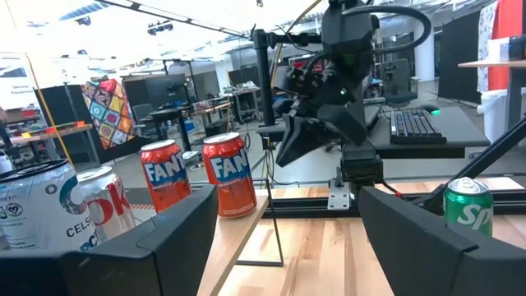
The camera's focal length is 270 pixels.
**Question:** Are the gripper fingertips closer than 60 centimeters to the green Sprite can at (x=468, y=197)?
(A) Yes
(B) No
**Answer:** (A) Yes

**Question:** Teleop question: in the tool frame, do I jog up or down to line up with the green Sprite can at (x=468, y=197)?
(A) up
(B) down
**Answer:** (B) down

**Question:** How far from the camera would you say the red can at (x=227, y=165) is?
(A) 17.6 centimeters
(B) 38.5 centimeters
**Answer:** (B) 38.5 centimeters

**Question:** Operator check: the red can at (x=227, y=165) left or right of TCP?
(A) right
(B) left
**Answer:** (B) left

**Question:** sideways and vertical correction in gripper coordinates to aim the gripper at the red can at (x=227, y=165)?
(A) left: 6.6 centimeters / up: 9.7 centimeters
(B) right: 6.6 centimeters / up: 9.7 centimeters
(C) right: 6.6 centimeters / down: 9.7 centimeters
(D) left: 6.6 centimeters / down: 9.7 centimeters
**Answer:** (D) left: 6.6 centimeters / down: 9.7 centimeters

